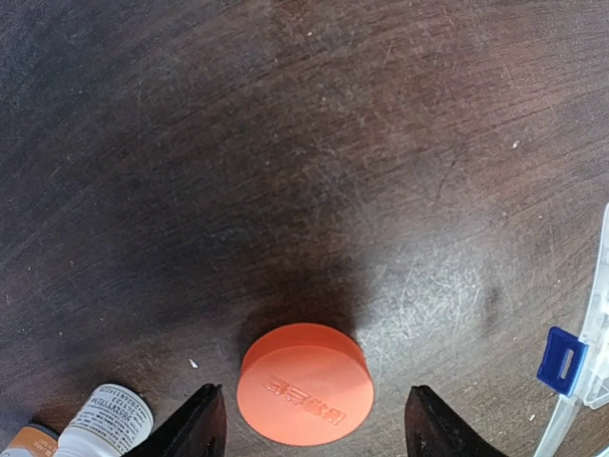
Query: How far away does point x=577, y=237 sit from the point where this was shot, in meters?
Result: Around 0.118m.
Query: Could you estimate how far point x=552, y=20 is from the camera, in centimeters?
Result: Around 9.5cm.
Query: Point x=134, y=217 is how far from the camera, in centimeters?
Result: Around 10.8cm.
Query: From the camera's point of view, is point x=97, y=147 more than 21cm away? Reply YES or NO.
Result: NO.
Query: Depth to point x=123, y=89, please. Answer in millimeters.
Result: Around 97mm.
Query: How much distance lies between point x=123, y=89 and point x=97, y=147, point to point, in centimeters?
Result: Around 2.4cm.
